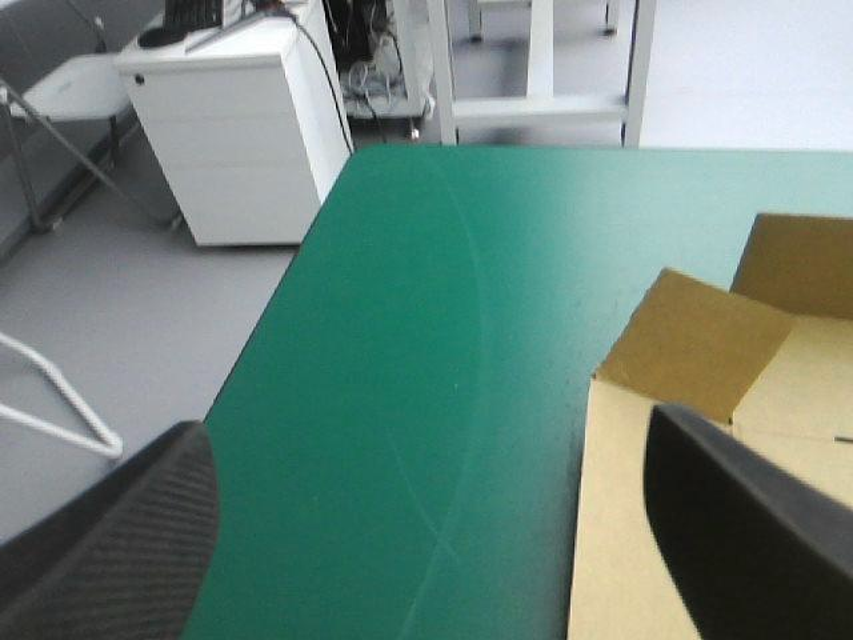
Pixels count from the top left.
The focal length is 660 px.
Left or right: where is the box at pixel 756,354 relative to the jaws?
1. left
2. right
2
Given the gripper's current pointing direction, how far ahead of the fingertips is the box at pixel 756,354?
1. 0.122 m
2. 0.255 m
2
